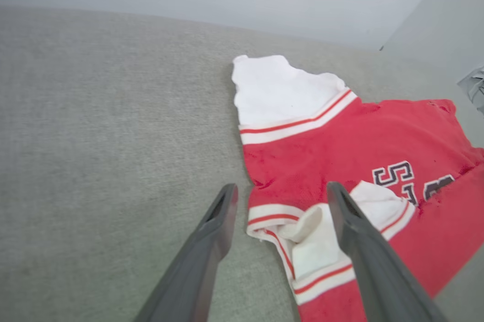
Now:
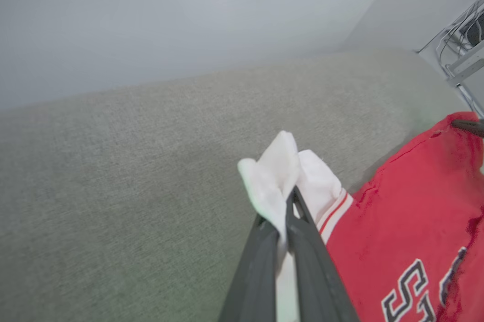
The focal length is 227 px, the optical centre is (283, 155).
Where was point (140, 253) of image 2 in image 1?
[184, 80]
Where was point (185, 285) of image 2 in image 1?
[212, 103]
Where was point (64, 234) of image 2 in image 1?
[136, 59]
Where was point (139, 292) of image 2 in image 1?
[182, 98]
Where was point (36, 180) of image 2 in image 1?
[120, 31]
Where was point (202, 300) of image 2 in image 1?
[223, 114]
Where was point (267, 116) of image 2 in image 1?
[278, 39]
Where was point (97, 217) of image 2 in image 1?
[158, 56]
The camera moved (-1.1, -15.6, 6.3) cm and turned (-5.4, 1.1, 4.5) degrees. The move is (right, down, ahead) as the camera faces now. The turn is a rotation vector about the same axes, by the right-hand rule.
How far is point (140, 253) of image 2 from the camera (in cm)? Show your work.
Match in image 1: (184, 80)
Lens distortion: small
Without the rotation = (184, 80) rotated by (5.4, -1.1, -4.5) degrees = (168, 63)
Disparity in y = 63 - 253 = -190 px
Pixels from centre = 63 - 155 = -92 px
Depth = (focal length · move down - pixels from centre · move ahead) / disparity = (227 · (-15.6) - (-92) · 6.3) / (-190) = (-3541.2 - (-579.6)) / (-190) = -2961.6 / (-190) = 15.6 cm
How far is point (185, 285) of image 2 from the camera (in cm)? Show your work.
Match in image 1: (212, 103)
Lens distortion: small
Without the rotation = (212, 103) rotated by (5.4, -1.1, -4.5) degrees = (200, 86)
Disparity in y = 86 - 285 = -199 px
Pixels from centre = 86 - 155 = -69 px
Depth = (focal length · move down - pixels from centre · move ahead) / disparity = (227 · (-15.6) - (-69) · 6.3) / (-199) = (-3541.2 - (-434.7)) / (-199) = -3106.5 / (-199) = 15.6 cm
